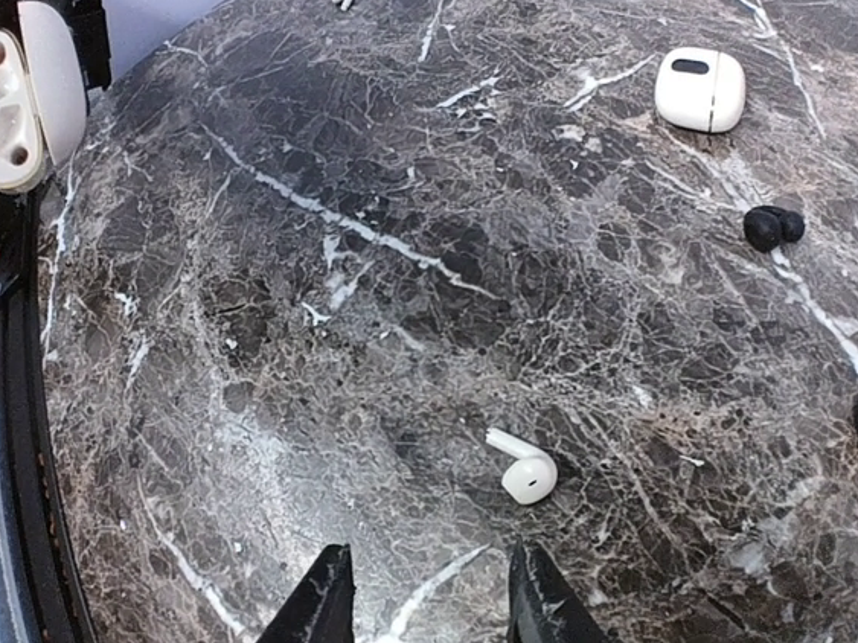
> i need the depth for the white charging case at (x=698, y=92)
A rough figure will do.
Estimated at 20 cm.
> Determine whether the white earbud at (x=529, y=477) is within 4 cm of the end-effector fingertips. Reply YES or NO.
NO
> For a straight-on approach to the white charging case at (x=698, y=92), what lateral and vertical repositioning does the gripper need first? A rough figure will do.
12 cm right and 9 cm up, then it's aligned.
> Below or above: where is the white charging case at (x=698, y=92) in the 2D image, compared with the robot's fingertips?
In the 2D image, the white charging case at (x=698, y=92) is above the robot's fingertips.
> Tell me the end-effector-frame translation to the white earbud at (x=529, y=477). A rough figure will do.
In the end effector's own frame, reaching the white earbud at (x=529, y=477) takes a move of 3 cm right, 3 cm down and 6 cm forward.
